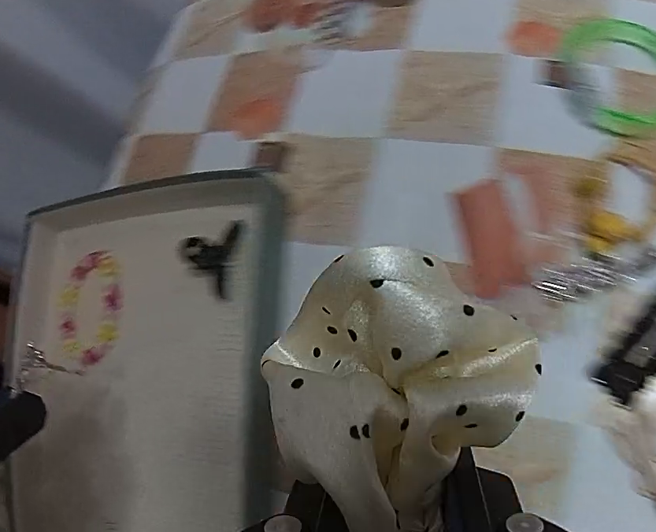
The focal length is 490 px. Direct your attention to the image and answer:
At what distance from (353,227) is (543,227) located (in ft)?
0.322

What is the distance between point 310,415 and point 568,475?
6.35 inches

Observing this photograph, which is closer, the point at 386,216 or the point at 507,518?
the point at 507,518

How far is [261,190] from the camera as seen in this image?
25.4 centimetres

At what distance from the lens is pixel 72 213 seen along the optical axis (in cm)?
31.3

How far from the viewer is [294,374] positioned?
3.85 inches

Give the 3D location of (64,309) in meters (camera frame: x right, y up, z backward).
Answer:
(-0.196, -0.027, -0.319)

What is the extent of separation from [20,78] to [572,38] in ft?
1.680

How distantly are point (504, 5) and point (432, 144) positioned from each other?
11.5 cm

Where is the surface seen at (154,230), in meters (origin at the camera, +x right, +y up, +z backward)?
(-0.113, 0.024, -0.302)

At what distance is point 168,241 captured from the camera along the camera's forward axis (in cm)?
29.5

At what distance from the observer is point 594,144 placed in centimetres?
22.1

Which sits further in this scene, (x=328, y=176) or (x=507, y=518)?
(x=328, y=176)

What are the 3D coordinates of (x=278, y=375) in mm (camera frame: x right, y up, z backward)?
(-11, -23, -99)

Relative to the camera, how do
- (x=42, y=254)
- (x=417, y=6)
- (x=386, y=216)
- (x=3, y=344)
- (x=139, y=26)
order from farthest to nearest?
(x=3, y=344) > (x=139, y=26) > (x=42, y=254) > (x=417, y=6) > (x=386, y=216)

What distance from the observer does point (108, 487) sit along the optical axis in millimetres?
270

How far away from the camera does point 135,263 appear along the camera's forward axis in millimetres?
301

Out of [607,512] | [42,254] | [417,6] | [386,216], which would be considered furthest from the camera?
[42,254]

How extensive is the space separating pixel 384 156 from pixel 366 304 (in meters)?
0.172

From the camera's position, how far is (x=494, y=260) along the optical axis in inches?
8.87

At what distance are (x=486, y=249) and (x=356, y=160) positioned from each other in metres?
0.089

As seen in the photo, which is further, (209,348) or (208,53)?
(208,53)

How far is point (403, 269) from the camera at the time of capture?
109 mm
